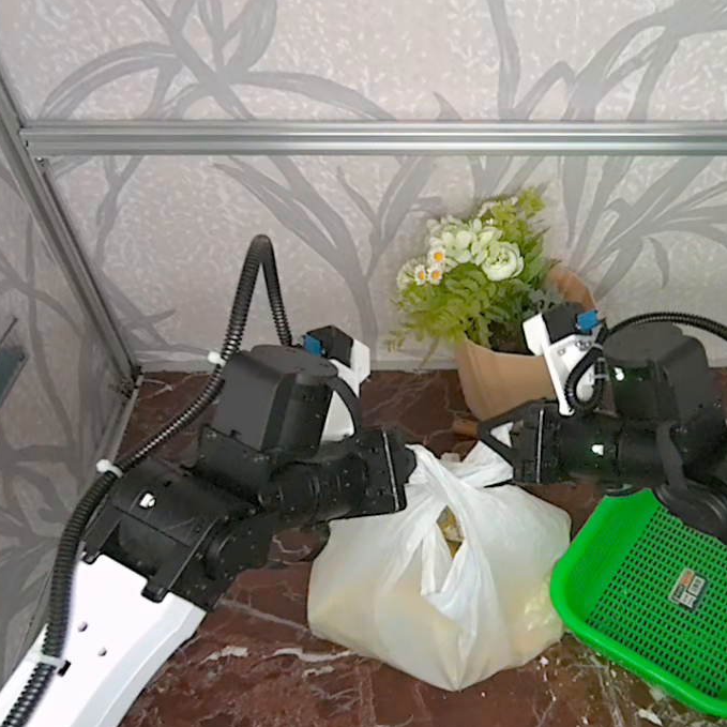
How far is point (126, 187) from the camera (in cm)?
103.0
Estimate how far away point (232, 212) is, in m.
1.062
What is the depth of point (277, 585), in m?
0.993
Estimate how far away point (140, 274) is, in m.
1.135
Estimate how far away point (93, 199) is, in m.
1.034
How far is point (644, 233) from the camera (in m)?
1.094
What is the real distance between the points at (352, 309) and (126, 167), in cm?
35.6
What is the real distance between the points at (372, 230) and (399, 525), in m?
0.486
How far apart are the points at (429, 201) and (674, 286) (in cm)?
38.4
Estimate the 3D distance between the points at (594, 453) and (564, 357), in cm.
9.1
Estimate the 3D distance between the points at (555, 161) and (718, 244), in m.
0.272
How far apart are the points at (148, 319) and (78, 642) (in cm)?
87.2
